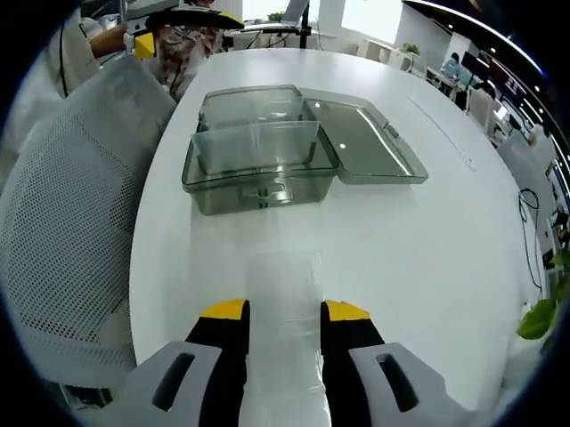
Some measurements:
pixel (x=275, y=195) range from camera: 14.3 centimetres
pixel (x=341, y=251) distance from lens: 14.7 centimetres
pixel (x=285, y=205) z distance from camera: 16.2 centimetres
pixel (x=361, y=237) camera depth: 15.3 centimetres
